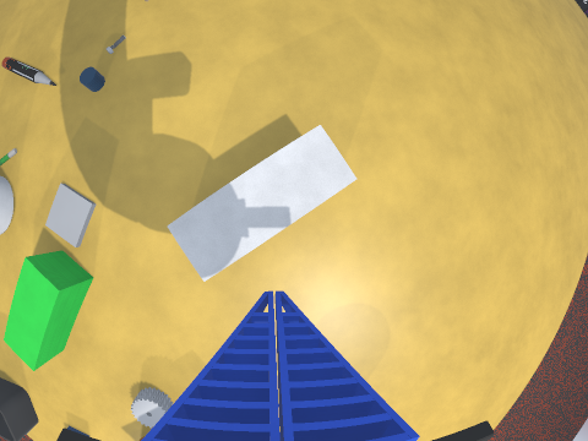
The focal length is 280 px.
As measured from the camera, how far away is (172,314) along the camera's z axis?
0.247 metres

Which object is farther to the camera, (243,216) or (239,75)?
(239,75)

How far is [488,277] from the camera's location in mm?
293

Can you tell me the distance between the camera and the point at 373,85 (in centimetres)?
27.0

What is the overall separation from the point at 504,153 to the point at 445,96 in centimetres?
11.2

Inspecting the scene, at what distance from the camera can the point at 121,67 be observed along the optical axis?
0.235 metres

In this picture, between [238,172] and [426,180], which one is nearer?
[238,172]

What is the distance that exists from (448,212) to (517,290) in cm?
17.6

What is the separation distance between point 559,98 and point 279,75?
501 millimetres

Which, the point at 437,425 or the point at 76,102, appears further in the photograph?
the point at 437,425

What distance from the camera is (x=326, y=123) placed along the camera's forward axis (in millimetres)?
263

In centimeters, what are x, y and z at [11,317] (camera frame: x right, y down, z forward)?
(-27.2, 9.7, 16.6)

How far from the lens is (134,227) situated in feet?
0.792

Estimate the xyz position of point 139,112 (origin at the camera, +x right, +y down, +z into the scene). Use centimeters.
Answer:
(-15.2, -10.9, 23.9)

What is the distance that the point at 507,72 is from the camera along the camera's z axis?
0.299m

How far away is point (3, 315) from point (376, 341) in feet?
1.535

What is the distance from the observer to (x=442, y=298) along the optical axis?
28.4 cm
